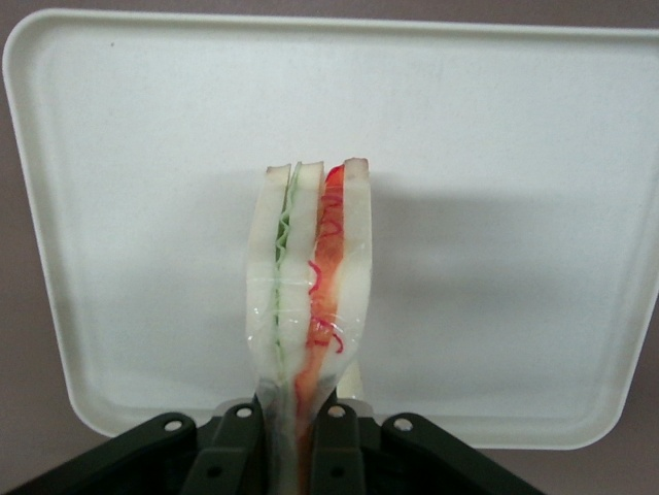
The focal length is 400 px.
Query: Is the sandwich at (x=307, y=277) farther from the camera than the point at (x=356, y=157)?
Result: nope
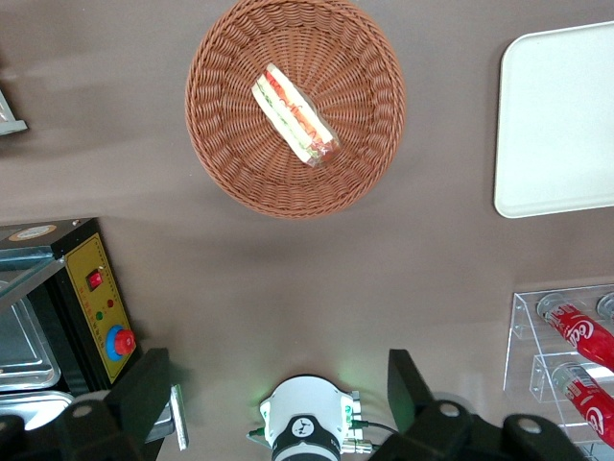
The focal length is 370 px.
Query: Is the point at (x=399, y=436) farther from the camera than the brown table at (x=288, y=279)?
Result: nope
